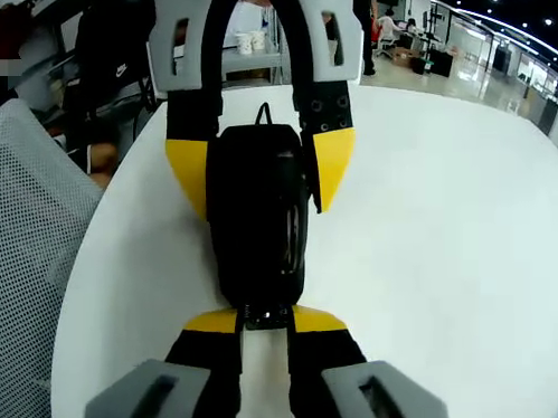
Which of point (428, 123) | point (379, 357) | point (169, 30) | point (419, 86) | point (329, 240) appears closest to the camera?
point (169, 30)

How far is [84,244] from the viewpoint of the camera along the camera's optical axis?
165 millimetres

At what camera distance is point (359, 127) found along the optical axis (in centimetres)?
28.2

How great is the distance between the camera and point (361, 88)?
38.4 cm

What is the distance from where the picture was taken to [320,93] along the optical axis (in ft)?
0.307

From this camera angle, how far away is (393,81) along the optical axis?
255.6 centimetres

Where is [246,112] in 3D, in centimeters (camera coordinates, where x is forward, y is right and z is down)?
(31.4, -4.5, -13.7)

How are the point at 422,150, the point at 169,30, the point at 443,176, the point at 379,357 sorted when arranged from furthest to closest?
the point at 422,150 → the point at 443,176 → the point at 379,357 → the point at 169,30

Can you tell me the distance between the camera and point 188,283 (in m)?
0.148

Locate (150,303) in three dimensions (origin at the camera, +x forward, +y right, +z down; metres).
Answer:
(0.136, -0.087, 0.066)

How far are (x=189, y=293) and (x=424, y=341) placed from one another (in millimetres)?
159

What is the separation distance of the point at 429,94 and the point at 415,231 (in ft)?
1.389

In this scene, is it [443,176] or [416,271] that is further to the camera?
[443,176]

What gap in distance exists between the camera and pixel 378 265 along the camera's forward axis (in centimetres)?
15.5

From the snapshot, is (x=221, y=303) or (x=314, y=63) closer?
(x=314, y=63)

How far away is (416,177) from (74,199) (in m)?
0.360

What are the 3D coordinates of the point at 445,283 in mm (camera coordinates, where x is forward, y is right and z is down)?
(139, 125, 57)

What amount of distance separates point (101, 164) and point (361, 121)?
101.1 centimetres

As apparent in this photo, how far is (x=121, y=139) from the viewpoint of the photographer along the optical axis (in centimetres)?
89.6

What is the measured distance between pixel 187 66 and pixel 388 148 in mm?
238

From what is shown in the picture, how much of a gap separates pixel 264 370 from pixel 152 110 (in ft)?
3.334

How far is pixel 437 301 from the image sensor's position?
5.14 inches

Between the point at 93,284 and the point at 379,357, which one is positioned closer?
the point at 379,357
